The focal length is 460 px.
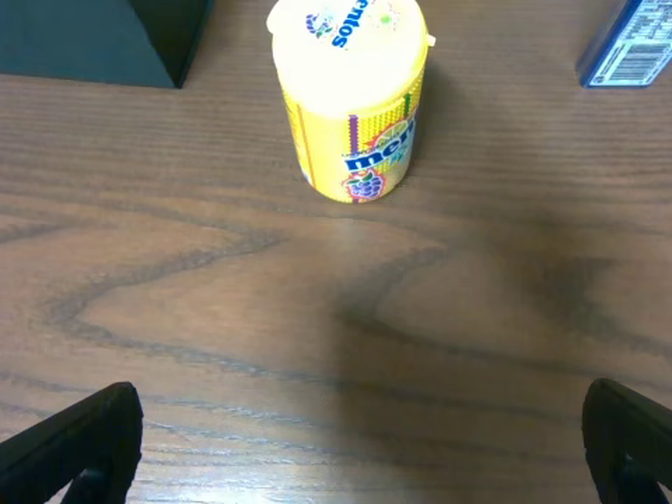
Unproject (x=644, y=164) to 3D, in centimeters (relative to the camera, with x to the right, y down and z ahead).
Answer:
(16.1, -4.6, 22.9)

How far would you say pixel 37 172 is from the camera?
0.250 metres

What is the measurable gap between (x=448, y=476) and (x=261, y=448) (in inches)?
3.07

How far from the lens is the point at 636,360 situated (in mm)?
193

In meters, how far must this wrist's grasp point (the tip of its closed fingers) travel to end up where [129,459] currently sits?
0.047

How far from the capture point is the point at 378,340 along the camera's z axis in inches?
8.05

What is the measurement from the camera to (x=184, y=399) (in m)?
0.201

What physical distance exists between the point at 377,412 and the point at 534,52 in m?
0.221

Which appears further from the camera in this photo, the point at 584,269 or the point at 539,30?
the point at 539,30

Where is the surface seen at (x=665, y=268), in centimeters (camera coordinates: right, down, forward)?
(15.6, 0.8, 20.7)

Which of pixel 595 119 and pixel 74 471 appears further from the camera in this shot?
pixel 595 119

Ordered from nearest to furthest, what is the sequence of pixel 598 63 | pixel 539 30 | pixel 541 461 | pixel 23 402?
pixel 541 461 → pixel 23 402 → pixel 598 63 → pixel 539 30

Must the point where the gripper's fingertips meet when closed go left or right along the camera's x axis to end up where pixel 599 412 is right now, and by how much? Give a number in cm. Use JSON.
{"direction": "right", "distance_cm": 4.7}

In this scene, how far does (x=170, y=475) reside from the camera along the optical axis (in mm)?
190

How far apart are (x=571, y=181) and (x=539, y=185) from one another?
1.7cm

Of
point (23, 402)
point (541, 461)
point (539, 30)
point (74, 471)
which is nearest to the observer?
point (74, 471)

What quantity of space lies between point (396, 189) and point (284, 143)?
0.066m

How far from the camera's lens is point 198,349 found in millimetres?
208

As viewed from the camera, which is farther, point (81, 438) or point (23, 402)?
point (23, 402)

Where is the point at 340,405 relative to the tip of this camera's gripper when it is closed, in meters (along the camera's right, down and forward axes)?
(-0.001, 0.031, 0.100)

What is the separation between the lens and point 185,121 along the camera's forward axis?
0.257m

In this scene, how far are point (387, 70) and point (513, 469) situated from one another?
162 mm

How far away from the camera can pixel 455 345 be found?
0.201 m

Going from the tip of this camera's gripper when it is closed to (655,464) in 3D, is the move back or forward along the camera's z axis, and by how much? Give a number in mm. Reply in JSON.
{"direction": "back", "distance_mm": 27}

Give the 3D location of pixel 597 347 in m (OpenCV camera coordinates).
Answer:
(0.116, 0.043, 0.196)

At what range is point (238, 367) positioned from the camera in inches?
8.04
